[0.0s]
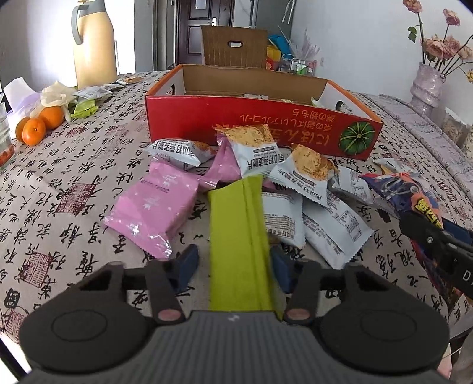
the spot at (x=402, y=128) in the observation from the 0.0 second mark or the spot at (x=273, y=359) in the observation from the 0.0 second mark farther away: The spot at (x=402, y=128) in the observation from the 0.0 second mark
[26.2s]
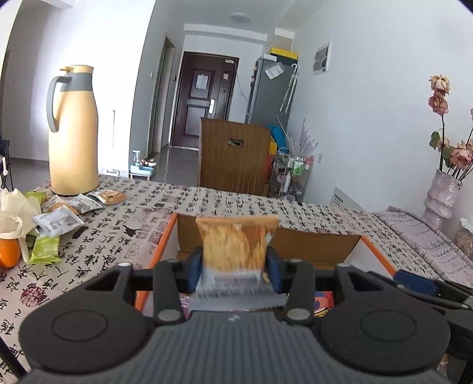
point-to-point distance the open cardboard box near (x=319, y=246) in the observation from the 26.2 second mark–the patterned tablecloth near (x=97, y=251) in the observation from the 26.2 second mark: 36.9 cm
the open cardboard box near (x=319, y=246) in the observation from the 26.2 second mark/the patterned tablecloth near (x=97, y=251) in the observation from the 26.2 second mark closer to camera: The patterned tablecloth
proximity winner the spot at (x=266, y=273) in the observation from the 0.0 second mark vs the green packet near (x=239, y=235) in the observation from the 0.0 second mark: The spot at (x=266, y=273) in the observation from the 0.0 second mark
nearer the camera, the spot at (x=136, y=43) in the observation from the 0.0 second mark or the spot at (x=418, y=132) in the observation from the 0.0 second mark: The spot at (x=418, y=132) in the observation from the 0.0 second mark
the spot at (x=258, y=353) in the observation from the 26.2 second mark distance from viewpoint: 4.4 cm
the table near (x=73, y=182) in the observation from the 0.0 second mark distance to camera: 21.6 cm
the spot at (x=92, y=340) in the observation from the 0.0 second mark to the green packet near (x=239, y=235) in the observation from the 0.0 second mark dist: 11.5 cm
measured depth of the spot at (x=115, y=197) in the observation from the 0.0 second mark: 20.8 cm
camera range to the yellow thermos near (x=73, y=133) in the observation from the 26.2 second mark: 38.6 cm
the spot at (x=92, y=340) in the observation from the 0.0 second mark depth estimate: 4.0 cm
